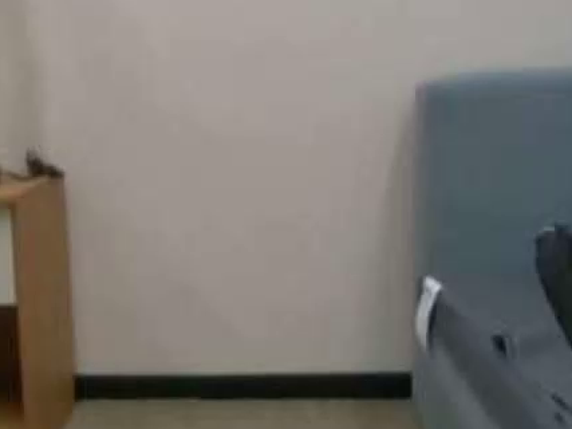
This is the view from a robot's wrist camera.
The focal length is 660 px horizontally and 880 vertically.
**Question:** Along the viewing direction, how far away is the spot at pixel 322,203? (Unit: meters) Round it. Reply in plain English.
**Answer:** The spot at pixel 322,203 lies at roughly 1.5 m from the camera.

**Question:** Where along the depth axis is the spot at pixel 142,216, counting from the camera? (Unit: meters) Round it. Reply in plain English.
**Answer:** The depth of the spot at pixel 142,216 is 1.5 m.

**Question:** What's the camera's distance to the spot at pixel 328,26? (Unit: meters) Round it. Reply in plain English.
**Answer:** The spot at pixel 328,26 sits 1.5 m from the camera.

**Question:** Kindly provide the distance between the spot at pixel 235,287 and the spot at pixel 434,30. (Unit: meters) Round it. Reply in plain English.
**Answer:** The spot at pixel 235,287 and the spot at pixel 434,30 sit about 0.6 m from each other.

